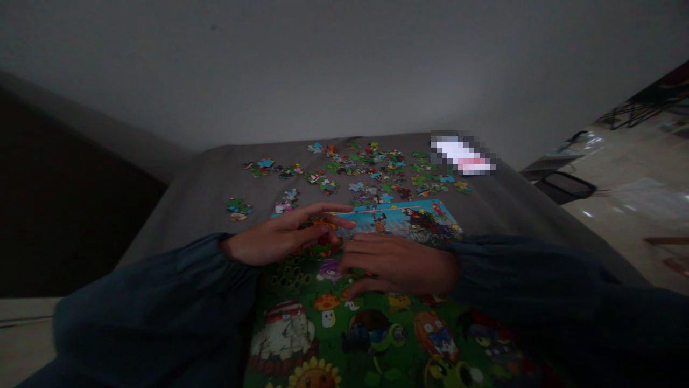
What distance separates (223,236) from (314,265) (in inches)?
4.81

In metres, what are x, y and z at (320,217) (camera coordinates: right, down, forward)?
(-0.038, 0.040, 0.226)

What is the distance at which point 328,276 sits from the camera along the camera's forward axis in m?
0.22

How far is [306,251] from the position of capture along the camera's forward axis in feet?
0.81

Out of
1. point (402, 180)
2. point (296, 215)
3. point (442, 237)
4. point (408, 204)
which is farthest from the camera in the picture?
point (402, 180)

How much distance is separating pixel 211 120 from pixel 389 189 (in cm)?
49.2

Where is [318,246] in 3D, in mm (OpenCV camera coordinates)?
(-46, 101, 252)

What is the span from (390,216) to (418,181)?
12.6 cm

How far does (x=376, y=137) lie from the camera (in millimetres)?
456

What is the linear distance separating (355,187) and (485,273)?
0.24 metres

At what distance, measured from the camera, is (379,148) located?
426mm

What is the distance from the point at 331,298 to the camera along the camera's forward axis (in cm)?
20.5

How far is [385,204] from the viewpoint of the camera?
311 millimetres

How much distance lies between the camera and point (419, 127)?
0.47m

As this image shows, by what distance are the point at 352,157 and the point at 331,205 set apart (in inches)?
9.06

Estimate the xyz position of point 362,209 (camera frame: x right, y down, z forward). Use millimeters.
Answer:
(22, 35, 302)

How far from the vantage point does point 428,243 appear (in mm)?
260

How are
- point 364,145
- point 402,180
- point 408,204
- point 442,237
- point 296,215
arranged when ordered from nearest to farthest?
point 296,215
point 442,237
point 408,204
point 402,180
point 364,145

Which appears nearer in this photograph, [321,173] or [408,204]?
[408,204]

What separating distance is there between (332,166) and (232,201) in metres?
0.21

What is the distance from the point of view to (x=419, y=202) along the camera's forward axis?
315 millimetres

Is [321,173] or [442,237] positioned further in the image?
[321,173]

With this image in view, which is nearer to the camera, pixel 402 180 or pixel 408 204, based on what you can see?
pixel 408 204
